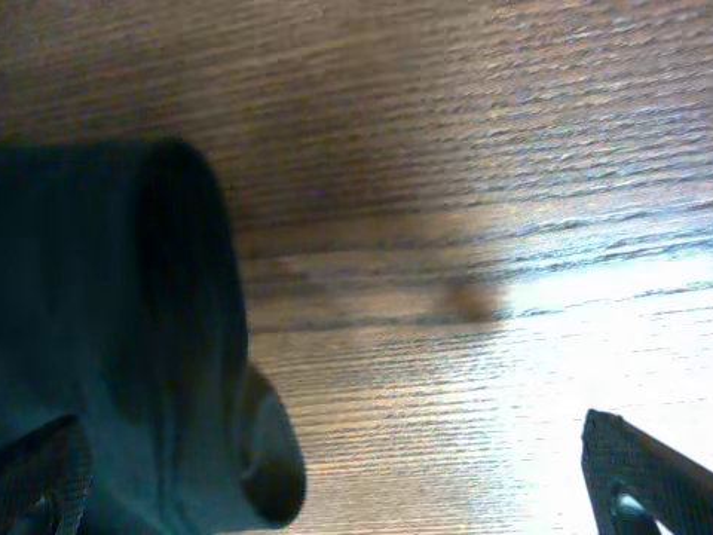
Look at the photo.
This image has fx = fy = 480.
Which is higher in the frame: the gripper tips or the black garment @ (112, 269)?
The black garment @ (112, 269) is higher in the frame.
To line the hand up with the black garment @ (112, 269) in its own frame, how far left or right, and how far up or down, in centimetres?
The gripper should go 5.0 cm left and 2.3 cm up.
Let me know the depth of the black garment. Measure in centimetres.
Estimated at 11.4 cm.
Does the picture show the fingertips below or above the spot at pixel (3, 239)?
The fingertips appear below the spot at pixel (3, 239) in the picture.
